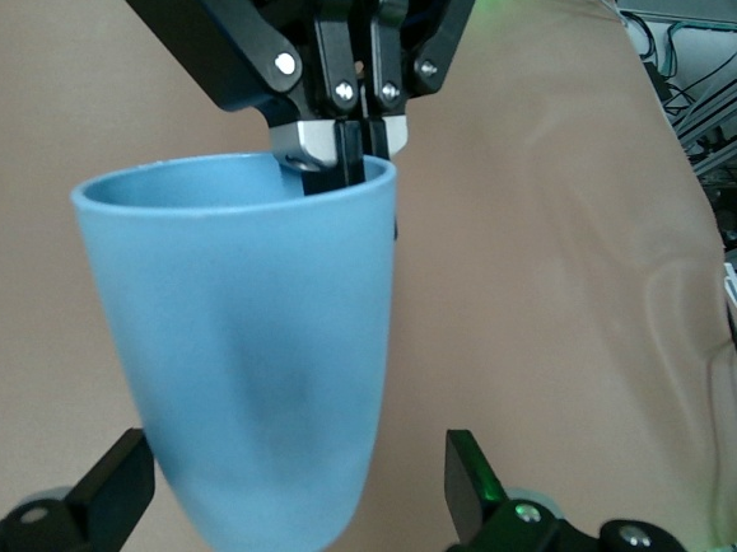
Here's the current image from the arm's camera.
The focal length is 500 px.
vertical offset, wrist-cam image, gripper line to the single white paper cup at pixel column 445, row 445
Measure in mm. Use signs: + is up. single white paper cup not found
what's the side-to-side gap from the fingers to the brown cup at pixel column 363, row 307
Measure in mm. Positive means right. brown cup not found
